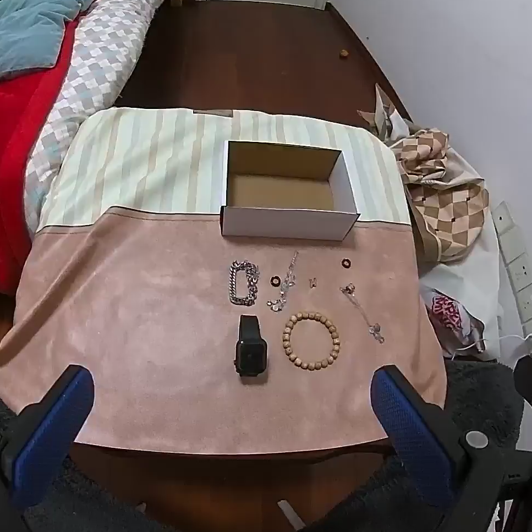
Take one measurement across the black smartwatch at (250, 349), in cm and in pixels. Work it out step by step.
Actual size ≈ 7.4 cm
Edges: (250, 315), (250, 377)
Apparent size = 377 - 315 = 62 px
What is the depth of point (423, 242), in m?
0.760
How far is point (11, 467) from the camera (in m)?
0.058
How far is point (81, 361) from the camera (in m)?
0.385
